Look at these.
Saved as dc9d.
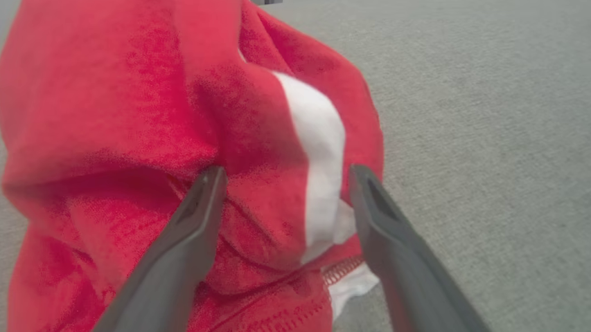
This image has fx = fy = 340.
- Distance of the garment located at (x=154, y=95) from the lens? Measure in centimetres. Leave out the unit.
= 9
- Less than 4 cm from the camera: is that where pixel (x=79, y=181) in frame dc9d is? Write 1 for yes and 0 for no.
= 0
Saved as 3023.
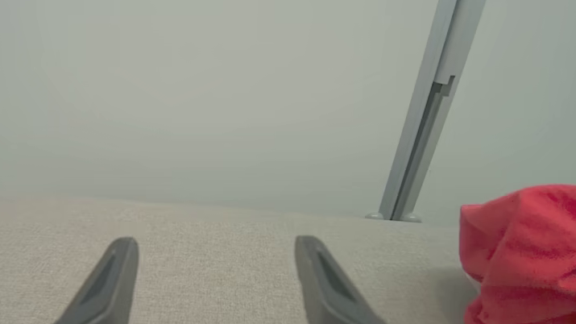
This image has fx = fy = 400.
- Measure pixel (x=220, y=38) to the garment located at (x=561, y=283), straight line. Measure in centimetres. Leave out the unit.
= 56
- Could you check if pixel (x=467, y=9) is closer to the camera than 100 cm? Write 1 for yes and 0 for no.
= 1
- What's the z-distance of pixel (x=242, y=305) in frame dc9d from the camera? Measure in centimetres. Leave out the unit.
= 11
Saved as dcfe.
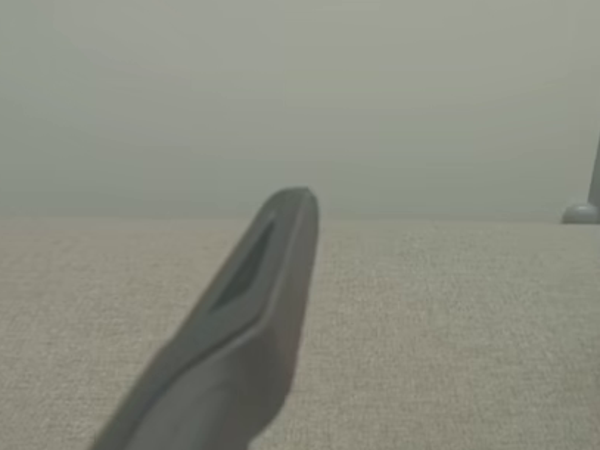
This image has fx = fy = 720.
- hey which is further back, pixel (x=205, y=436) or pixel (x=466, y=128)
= pixel (x=466, y=128)
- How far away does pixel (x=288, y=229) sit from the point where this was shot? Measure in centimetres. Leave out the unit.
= 10
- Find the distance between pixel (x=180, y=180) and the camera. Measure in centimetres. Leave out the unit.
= 74
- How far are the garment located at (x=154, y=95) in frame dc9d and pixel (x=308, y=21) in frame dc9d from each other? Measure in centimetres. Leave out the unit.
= 24
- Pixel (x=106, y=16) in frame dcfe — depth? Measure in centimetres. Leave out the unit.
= 67
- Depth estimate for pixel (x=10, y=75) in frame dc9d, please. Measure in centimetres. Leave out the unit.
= 11
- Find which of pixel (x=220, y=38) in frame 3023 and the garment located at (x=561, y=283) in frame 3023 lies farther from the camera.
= pixel (x=220, y=38) in frame 3023
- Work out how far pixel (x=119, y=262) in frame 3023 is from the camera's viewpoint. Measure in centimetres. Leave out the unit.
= 8
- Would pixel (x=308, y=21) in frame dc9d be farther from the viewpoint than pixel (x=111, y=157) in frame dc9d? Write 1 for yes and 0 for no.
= 1
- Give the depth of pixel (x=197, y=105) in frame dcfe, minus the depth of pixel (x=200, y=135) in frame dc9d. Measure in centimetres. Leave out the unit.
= 61
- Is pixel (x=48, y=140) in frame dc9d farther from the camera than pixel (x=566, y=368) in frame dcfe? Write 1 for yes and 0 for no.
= 0
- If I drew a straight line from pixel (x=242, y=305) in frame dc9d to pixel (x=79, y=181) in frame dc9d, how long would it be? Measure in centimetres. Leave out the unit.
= 6
